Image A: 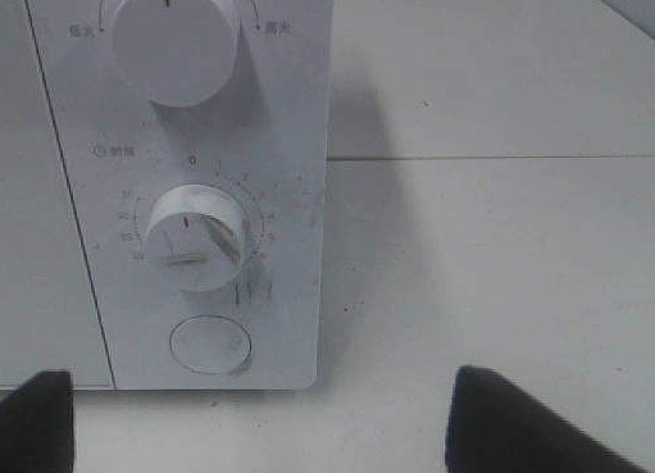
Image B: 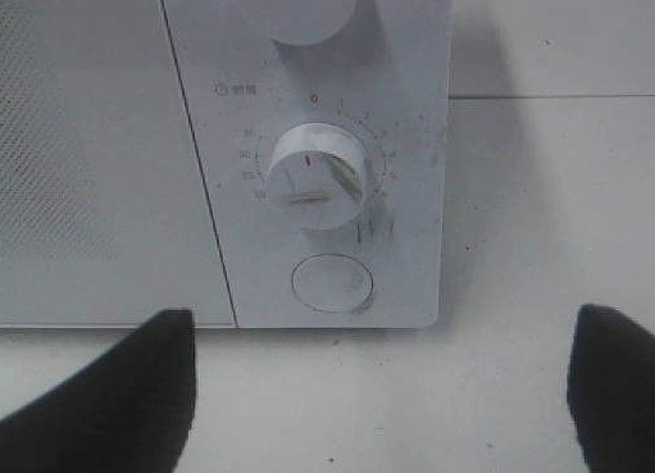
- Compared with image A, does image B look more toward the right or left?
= left
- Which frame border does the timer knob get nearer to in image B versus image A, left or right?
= right
